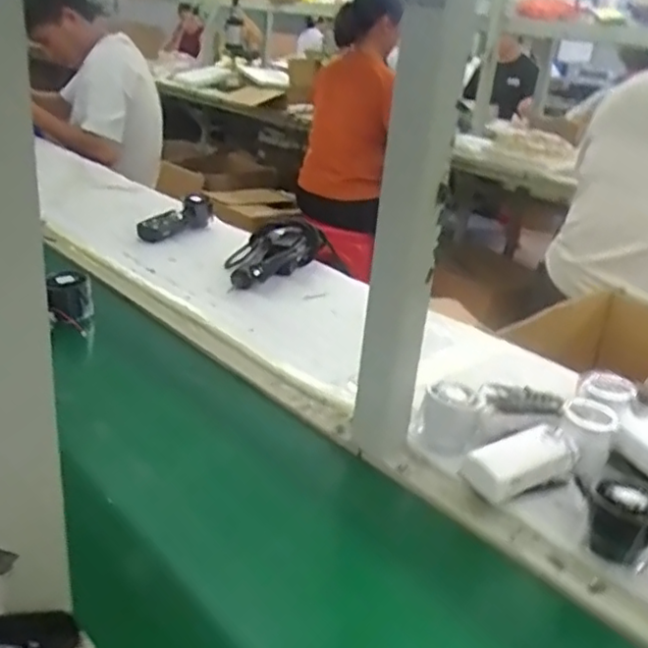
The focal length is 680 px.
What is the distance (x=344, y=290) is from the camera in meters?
0.99

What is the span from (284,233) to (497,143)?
129.3cm

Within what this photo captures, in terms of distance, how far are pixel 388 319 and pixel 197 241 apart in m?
0.64

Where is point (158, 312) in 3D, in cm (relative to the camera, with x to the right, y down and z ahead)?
(-21.4, -1.5, 87.8)

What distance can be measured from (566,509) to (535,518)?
0.140 feet

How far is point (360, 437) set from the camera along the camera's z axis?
2.150ft

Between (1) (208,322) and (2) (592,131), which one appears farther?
(2) (592,131)

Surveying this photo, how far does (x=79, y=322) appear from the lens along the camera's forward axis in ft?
2.88

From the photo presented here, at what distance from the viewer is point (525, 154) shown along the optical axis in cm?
212.5

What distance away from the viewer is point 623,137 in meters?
1.58

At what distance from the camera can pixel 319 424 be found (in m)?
0.70

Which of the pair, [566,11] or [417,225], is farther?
[566,11]

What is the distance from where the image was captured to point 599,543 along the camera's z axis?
1.746ft

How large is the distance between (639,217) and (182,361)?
1236mm

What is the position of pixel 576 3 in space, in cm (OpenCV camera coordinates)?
(87.6, -111.0, 235.2)

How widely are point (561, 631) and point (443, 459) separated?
172 millimetres

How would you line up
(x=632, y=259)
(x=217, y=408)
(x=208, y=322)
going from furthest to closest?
1. (x=632, y=259)
2. (x=208, y=322)
3. (x=217, y=408)

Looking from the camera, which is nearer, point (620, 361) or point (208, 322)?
point (208, 322)

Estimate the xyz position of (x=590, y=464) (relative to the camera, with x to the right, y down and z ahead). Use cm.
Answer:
(25.2, 13.3, 64.3)

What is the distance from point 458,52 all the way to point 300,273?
1.860 ft

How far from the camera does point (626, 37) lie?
2388mm

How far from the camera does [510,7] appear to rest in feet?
8.41

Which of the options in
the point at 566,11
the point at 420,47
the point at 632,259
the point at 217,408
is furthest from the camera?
the point at 566,11
